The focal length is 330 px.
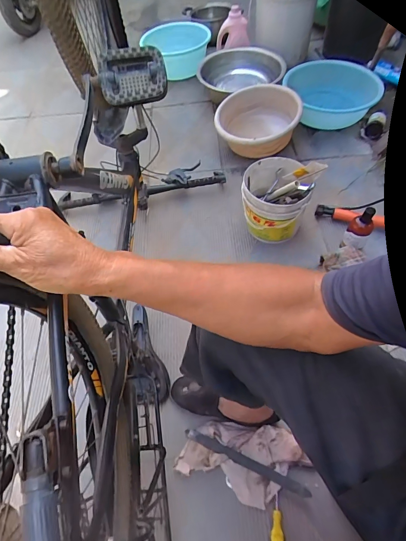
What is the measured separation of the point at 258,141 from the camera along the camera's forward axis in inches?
46.69

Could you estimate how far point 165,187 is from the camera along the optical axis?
1202 millimetres

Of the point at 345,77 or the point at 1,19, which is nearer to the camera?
the point at 345,77

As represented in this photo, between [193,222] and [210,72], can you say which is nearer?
[193,222]

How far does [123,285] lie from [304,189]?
2.498ft

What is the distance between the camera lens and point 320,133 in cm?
134.5

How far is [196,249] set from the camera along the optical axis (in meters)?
1.06

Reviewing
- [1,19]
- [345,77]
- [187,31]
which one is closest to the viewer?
[345,77]

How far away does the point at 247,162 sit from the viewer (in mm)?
1321

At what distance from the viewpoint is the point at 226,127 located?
1.30 metres

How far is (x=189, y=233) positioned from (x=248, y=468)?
0.69 metres

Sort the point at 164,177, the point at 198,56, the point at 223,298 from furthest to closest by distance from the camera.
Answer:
1. the point at 198,56
2. the point at 164,177
3. the point at 223,298

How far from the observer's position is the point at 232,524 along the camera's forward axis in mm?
746

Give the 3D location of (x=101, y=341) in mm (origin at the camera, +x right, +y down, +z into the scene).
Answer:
(-162, 112, 530)

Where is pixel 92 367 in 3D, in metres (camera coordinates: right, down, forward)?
(-0.177, 0.155, 0.535)

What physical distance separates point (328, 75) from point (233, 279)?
1.48 meters

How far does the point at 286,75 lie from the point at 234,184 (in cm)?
54.1

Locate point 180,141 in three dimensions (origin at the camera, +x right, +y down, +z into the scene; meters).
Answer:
(-0.097, -0.555, 1.431)

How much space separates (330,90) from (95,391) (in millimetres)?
1470

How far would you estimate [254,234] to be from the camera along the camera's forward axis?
1.08 m

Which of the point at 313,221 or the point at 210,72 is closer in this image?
the point at 313,221

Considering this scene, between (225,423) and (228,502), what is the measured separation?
0.595 feet

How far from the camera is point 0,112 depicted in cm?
163.2
